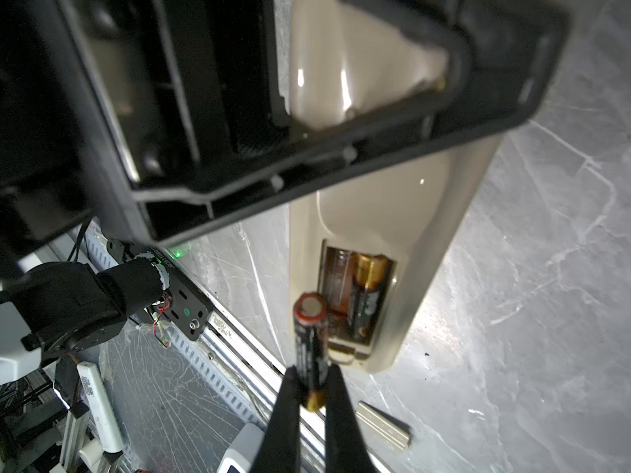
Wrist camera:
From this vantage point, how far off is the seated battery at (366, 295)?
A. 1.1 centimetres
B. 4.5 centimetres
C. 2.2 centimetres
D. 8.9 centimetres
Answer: D
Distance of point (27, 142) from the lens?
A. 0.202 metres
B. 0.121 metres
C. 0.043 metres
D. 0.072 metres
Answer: C
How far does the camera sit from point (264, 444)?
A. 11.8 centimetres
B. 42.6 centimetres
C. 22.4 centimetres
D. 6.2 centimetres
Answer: D
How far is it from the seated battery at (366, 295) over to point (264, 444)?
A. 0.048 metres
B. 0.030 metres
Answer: A
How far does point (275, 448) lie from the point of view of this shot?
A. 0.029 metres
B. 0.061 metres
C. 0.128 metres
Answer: B
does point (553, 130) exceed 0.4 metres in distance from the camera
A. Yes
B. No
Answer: B
